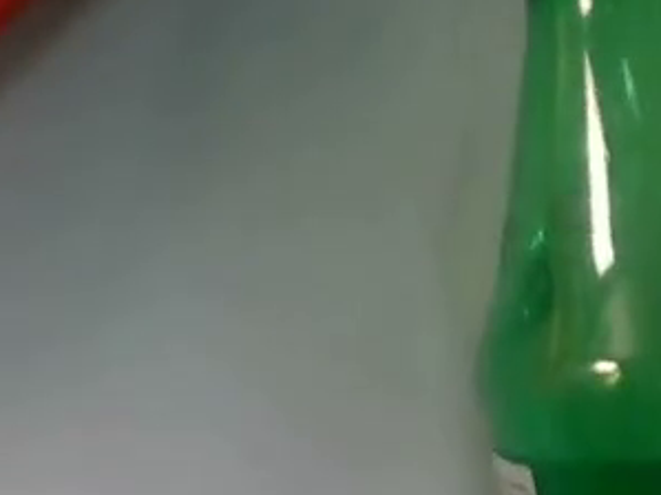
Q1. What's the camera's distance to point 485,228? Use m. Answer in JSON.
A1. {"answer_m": 0.213}

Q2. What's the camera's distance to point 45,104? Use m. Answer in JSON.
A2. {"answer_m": 0.201}

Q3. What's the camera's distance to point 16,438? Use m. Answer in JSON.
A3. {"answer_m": 0.202}

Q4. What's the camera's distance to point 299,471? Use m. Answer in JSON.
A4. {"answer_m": 0.208}

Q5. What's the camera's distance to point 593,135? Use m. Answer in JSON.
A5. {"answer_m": 0.171}

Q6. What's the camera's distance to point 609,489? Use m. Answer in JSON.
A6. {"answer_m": 0.164}

